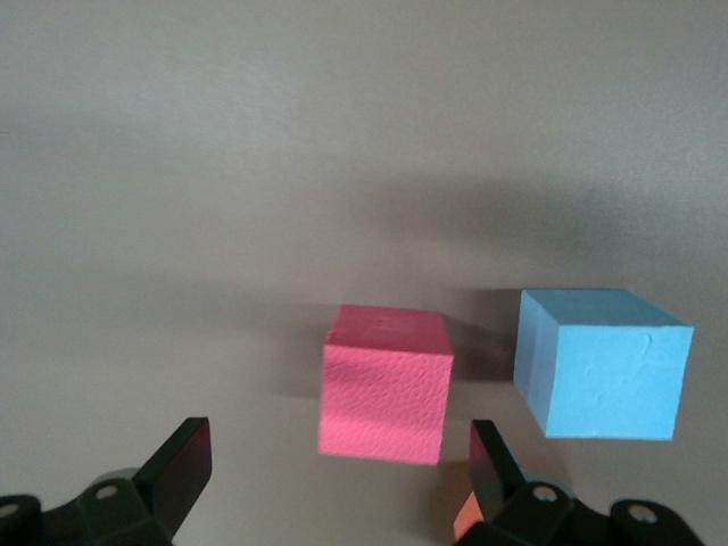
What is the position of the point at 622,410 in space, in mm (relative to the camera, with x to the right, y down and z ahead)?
(123, 64, 211)

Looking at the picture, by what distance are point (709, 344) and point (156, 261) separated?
335 millimetres

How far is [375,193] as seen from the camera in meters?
0.247

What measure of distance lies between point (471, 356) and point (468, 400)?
0.100ft

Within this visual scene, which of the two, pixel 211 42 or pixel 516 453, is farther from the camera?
pixel 516 453

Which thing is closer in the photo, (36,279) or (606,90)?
(606,90)

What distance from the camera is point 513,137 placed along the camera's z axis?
0.237 m

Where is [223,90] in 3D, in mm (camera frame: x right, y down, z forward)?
(-77, -101, 235)

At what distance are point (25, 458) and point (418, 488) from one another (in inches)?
10.61

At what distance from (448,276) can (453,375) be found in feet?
0.209

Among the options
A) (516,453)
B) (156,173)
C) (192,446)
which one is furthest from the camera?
(516,453)

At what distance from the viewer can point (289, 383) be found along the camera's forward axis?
0.279 m

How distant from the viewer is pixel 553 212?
0.807 ft

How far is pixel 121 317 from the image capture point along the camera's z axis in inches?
10.67

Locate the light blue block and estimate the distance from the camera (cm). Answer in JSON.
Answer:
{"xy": [602, 364], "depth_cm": 20.5}

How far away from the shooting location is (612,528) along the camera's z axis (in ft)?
0.315

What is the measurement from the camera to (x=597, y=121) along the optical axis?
0.233 metres

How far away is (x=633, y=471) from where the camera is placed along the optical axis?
0.940 ft
